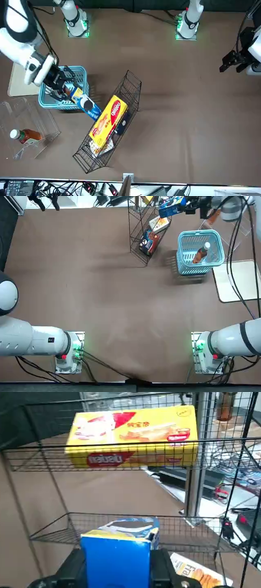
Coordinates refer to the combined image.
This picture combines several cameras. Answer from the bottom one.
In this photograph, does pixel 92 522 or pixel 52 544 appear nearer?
pixel 52 544

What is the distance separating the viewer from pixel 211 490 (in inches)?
29.01

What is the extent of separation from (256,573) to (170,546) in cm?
23.6

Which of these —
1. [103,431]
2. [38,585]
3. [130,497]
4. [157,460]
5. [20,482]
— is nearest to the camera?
[38,585]

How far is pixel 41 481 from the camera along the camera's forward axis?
100.8 centimetres

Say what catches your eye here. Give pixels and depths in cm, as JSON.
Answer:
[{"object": "Oreos", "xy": [116, 569], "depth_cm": 12.1}]

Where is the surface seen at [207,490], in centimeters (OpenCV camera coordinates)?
(29.7, 0.2, 75.1)

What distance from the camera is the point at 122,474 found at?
3.202 feet

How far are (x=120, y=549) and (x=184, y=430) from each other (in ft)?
0.726

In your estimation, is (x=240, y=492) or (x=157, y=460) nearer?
(x=157, y=460)

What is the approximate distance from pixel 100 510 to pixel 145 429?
52.6 cm

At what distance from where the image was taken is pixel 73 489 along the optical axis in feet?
3.022

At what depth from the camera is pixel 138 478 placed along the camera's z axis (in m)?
0.935

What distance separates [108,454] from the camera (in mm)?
296

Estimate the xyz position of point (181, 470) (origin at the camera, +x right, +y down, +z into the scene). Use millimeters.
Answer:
(221, -83, 845)

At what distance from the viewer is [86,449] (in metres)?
0.295

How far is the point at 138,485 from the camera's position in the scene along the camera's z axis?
2.917 feet

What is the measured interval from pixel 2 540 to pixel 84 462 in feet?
1.939
